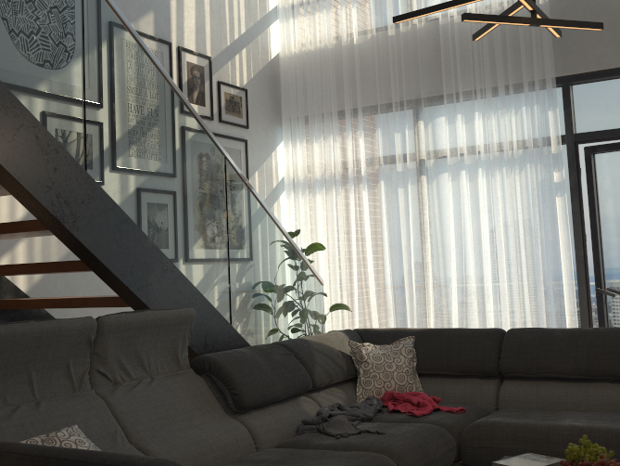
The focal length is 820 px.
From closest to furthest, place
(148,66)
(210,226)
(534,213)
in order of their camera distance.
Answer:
(148,66) < (210,226) < (534,213)

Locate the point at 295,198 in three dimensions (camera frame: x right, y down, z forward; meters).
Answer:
(-0.13, -0.30, 7.10)

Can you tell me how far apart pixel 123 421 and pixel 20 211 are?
75.0 inches

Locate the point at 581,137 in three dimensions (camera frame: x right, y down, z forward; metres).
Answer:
(2.00, -0.70, 6.14)

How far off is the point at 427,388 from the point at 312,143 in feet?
9.44

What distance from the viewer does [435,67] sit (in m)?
6.60

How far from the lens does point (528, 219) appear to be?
20.3 ft

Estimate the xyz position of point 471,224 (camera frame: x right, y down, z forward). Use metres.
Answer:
(1.21, -0.07, 6.26)

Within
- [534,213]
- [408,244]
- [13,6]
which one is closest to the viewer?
[13,6]

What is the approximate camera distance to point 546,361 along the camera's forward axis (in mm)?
4378

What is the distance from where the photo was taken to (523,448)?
145 inches

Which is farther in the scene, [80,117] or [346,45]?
[346,45]

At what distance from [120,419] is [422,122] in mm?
4145

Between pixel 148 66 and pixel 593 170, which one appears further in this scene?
pixel 593 170

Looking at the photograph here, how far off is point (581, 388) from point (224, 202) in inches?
80.7

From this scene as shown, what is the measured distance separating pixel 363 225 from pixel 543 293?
1.55 metres

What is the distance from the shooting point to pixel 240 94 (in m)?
6.65

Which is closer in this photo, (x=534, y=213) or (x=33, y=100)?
(x=33, y=100)

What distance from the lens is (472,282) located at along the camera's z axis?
252 inches

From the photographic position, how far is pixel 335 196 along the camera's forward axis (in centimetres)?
692

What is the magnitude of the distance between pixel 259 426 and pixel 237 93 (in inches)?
141

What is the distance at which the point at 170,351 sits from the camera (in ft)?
11.9

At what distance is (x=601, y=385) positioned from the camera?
4.25 metres
